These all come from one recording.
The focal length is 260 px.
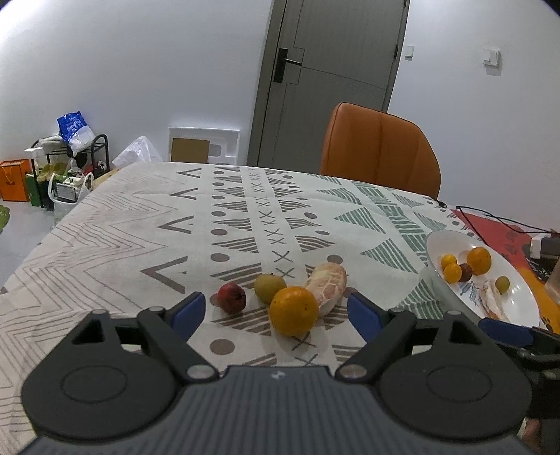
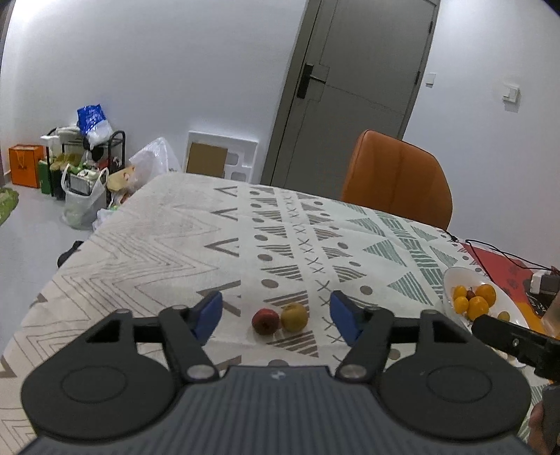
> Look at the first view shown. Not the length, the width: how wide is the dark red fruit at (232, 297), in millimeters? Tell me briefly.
25 mm
